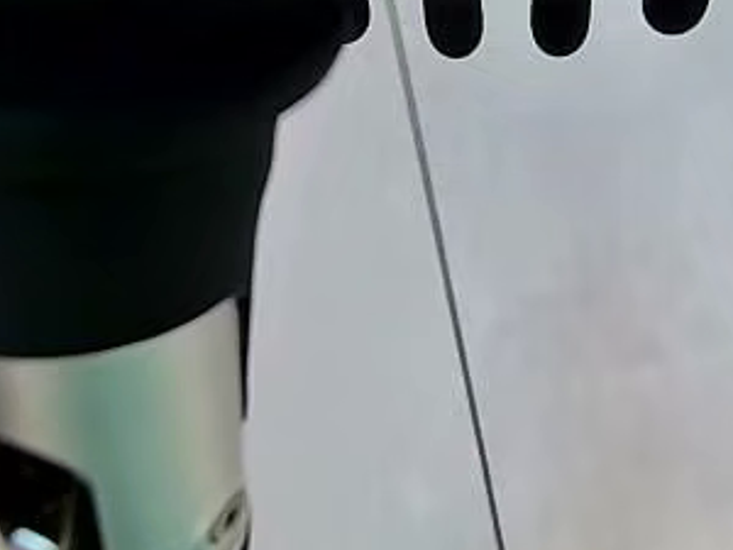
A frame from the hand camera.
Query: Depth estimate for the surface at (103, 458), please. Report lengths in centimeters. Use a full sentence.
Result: The depth of the surface at (103, 458) is 8.1cm.
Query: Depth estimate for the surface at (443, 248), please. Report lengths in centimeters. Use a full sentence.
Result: The depth of the surface at (443, 248) is 61.1cm.
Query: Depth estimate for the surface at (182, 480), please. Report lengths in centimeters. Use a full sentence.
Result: The depth of the surface at (182, 480) is 11.3cm.
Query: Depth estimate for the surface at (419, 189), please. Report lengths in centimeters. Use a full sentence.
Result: The depth of the surface at (419, 189) is 63.5cm.
